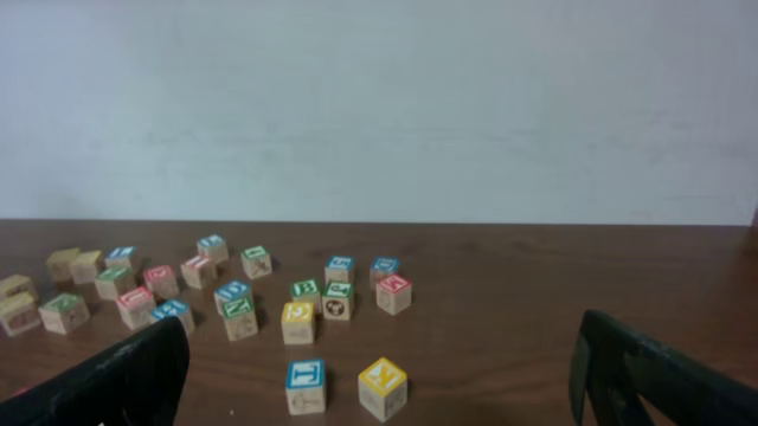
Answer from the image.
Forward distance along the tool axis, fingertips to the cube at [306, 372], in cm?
About 16.5 cm.

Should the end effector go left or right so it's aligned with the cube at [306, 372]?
Left.

